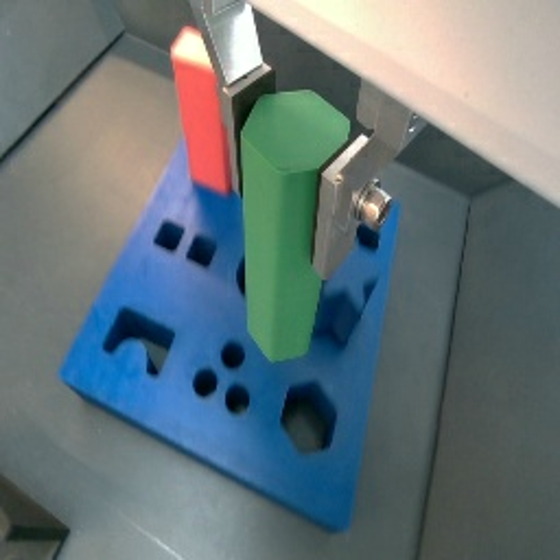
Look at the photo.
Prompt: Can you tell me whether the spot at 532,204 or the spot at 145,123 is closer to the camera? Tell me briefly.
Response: Should be the spot at 532,204.

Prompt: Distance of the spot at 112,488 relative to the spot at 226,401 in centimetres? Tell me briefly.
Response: 11.1cm

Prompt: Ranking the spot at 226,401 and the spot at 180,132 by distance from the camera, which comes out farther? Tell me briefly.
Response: The more distant is the spot at 180,132.

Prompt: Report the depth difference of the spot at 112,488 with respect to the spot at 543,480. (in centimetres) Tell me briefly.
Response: The spot at 112,488 sits 4.2cm further back.

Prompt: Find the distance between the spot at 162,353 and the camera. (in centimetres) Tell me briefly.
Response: I'd estimate 31.3cm.

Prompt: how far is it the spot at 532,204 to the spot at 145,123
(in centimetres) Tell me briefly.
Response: I'd say 44.1cm.

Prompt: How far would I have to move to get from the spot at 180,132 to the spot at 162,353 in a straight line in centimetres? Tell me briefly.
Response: Roughly 22.3cm.

